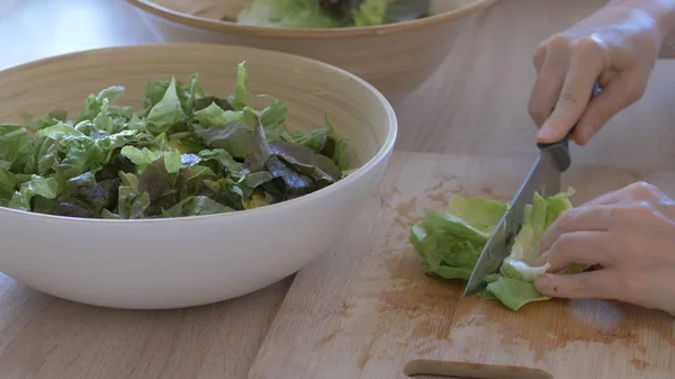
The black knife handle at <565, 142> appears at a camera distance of 51.7 inches.
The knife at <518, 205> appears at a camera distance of 47.8 inches.
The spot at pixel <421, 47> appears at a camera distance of 55.0 inches.
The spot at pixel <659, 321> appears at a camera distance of 44.3 inches.
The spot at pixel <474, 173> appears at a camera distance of 54.0 inches.
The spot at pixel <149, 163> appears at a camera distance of 44.1 inches.
